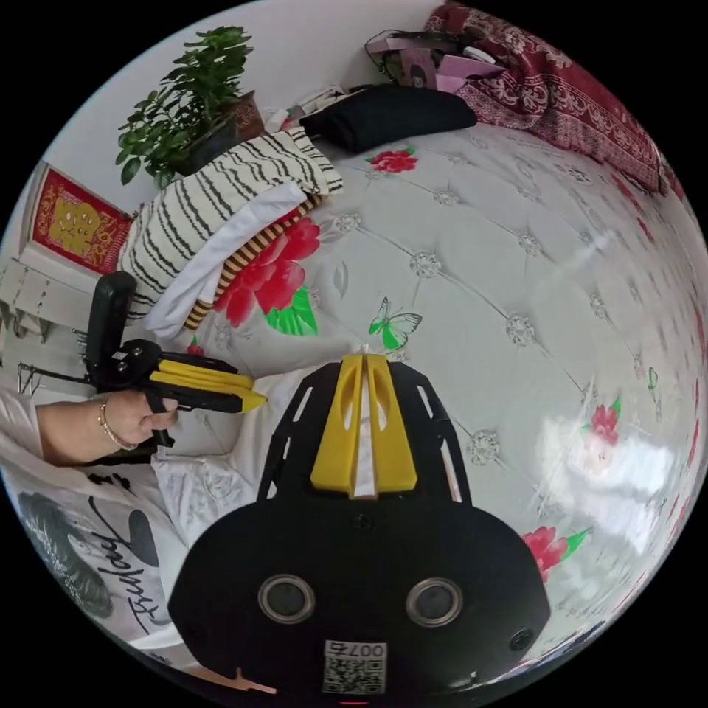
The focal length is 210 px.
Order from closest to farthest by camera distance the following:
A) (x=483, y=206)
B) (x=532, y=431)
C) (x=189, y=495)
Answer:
1. (x=532, y=431)
2. (x=483, y=206)
3. (x=189, y=495)

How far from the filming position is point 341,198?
26.3 cm

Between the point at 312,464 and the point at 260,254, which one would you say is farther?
the point at 260,254

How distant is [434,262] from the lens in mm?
211

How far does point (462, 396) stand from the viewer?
18.2 centimetres

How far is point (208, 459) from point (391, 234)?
0.41m

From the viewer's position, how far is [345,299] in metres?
0.23

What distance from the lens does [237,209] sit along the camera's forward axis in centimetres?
16.6

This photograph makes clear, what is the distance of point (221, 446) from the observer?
0.818 feet

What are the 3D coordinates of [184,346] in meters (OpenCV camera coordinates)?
(-0.301, -0.026, 0.305)

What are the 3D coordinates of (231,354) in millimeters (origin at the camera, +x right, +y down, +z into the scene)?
(-170, -10, 267)

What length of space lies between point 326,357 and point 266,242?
202mm

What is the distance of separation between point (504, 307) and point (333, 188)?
25.1 cm

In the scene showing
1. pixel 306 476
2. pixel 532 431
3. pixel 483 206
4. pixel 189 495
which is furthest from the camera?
pixel 189 495

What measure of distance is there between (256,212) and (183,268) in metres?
0.11

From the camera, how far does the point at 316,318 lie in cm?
23.6

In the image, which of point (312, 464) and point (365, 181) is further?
point (365, 181)

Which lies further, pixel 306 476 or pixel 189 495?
pixel 189 495

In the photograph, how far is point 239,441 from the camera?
0.789 ft

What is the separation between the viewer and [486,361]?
0.18m

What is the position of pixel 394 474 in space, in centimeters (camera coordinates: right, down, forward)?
(1.4, 3.6, 6.0)

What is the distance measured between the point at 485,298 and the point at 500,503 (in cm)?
21.6

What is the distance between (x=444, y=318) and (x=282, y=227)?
0.842 feet
